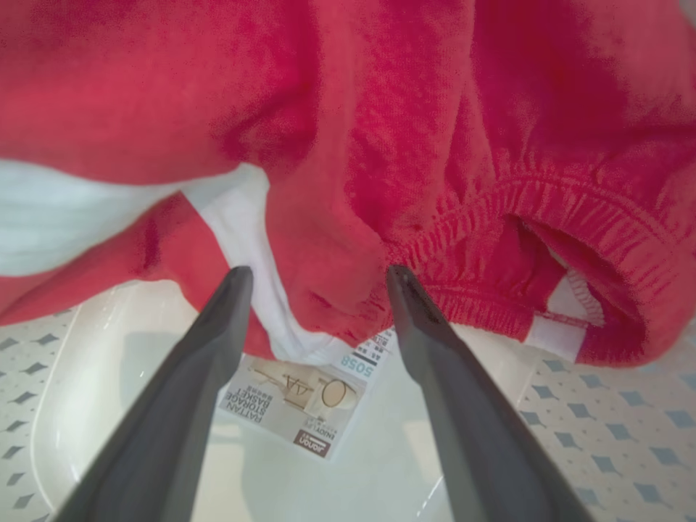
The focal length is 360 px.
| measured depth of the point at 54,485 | 14 centimetres |
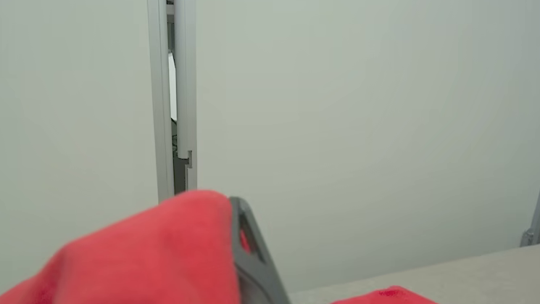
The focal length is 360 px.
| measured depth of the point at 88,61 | 54 centimetres |
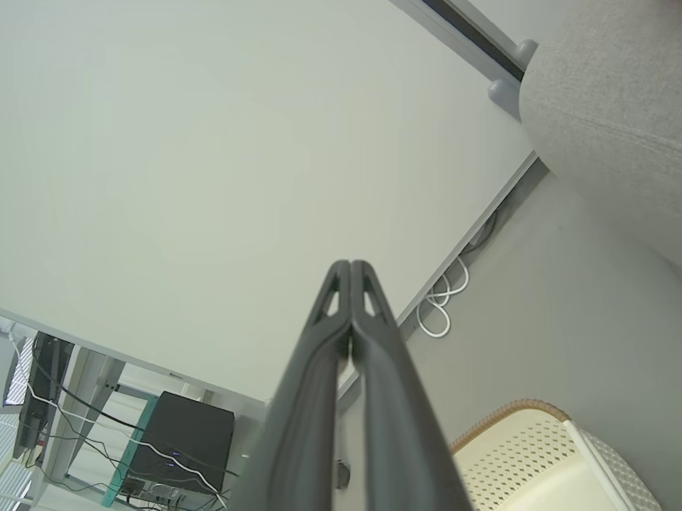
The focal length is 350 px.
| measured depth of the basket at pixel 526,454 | 46 centimetres |
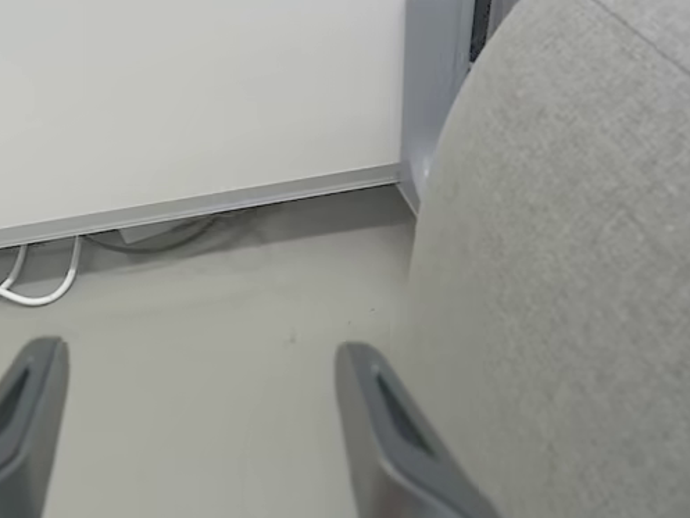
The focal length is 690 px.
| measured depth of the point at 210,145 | 58 centimetres |
